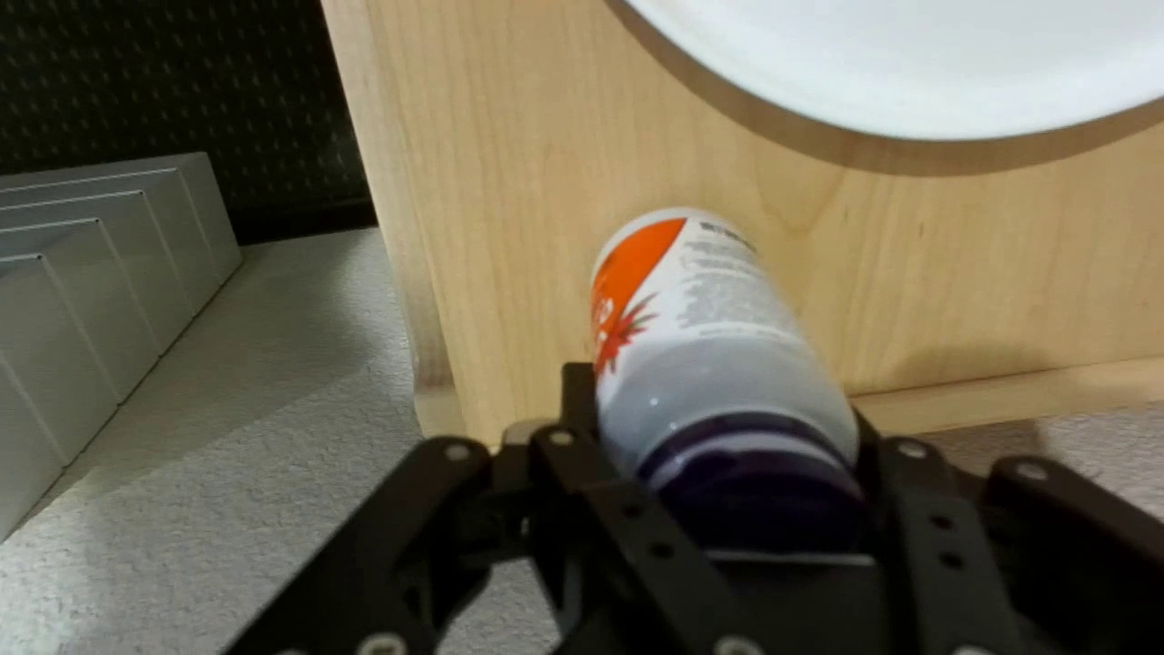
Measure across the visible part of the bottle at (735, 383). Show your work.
Physical size ≈ 4.7 cm
Edge pixels: (596, 397), (828, 374)
Size in the image = sqrt((828 - 596)^2 + (397 - 374)^2) = 233 px
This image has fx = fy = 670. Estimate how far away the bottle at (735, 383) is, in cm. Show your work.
Depth = focal length * physical size / size in the image = 670 * 4.7 / 233 = 13.5 cm
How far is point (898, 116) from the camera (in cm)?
16.5
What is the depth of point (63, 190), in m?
0.63
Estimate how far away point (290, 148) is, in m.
0.89
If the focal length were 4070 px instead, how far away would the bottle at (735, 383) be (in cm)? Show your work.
Depth = focal length * physical size / size in the image = 4070 * 4.7 / 233 = 82.1 cm
